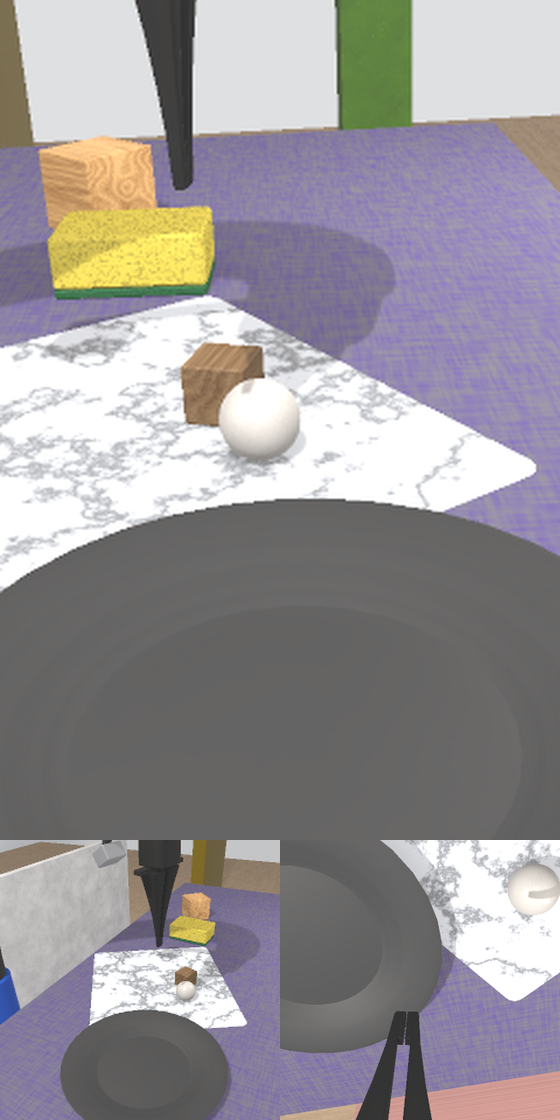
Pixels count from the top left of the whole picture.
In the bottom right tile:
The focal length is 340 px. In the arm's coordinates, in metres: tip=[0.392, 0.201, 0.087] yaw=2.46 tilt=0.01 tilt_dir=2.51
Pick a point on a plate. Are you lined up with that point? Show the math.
Plate: pixel (293, 923)
Where the gripper would land: (418, 891)
Offset right in the picture ≈ -0.101 m
Offset up in the picture ≈ -0.036 m
Picture right, in the arm's axes = (cos(yaw), sin(yaw)) = (cos(2.46), sin(2.46)) = (-0.777, 0.630)
Picture up, in the arm's axes = (-sin(yaw), cos(yaw)) = (-0.630, -0.777)
Move = offset right × picture right + offset up × picture up = -0.101 × (-0.777, 0.630) + (-0.036) × (-0.630, -0.777) = (0.101, -0.036) m
New position = tip + move = (0.392, 0.201) + (0.101, -0.036) = (0.493, 0.165) m
Length of the move = √(0.101² + (-0.036)²) = 0.107 m
Lined up (within 0.02 m)? 0.107 ≥ 0.02, so no
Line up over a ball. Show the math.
Ball: pixel (533, 889)
Where the gripper would land: (418, 891)
Offset right in the picture ≈ 0.078 m
Offset up in the picture ≈ 0.010 m
Picture right, in the arm's axes = (cos(yaw), sin(yaw)) = (cos(2.46), sin(2.46)) = (-0.777, 0.630)
Picture up, in the arm's axes = (-sin(yaw), cos(yaw)) = (-0.630, -0.777)
Move = offset right × picture right + offset up × picture up = 0.078 × (-0.777, 0.630) + 0.010 × (-0.630, -0.777) = (-0.067, 0.041) m
New position = tip + move = (0.392, 0.201) + (-0.067, 0.041) = (0.325, 0.242) m
Length of the move = √((-0.067)² + 0.041²) = 0.079 m
Lined up before the move (within 0.02 m)? 0.079 ≥ 0.02, so no
